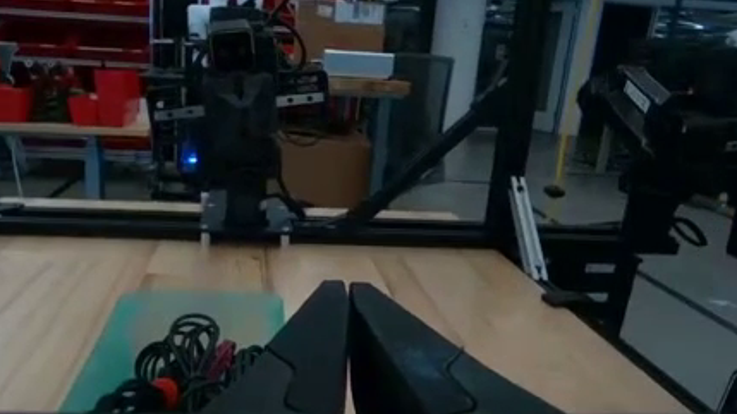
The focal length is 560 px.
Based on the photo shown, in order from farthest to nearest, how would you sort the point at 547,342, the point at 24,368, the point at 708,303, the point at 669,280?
the point at 669,280 > the point at 708,303 > the point at 547,342 > the point at 24,368

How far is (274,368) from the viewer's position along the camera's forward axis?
68 millimetres

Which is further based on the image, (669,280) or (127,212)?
(669,280)

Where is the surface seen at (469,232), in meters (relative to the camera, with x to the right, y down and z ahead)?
(0.144, 0.038, 0.828)

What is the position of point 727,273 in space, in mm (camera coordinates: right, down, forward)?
(2022, 383, 3381)

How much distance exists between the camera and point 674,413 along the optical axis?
1.553ft

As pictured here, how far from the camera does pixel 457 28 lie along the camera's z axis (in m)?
4.59

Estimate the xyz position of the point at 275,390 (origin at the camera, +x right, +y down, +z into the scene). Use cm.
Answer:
(-1.1, 2.1, 6.3)

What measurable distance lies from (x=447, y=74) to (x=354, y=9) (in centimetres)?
60.6

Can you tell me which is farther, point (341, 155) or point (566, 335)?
point (341, 155)

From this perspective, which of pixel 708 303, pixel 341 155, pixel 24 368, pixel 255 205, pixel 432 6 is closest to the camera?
pixel 24 368

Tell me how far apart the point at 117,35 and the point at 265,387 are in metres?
4.10

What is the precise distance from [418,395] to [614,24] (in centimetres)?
548.9

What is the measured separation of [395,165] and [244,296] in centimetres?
201.0

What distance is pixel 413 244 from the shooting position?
808 millimetres

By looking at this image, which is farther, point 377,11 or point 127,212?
point 377,11

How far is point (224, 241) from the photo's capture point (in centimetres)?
74.8

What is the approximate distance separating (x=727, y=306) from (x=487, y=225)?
8.730 feet

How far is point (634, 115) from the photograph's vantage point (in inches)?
33.05

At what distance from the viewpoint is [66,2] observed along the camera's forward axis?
3.48 meters

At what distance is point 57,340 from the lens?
1.519 ft

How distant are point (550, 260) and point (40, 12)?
3.83 meters

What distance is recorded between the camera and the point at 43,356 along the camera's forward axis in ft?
1.43
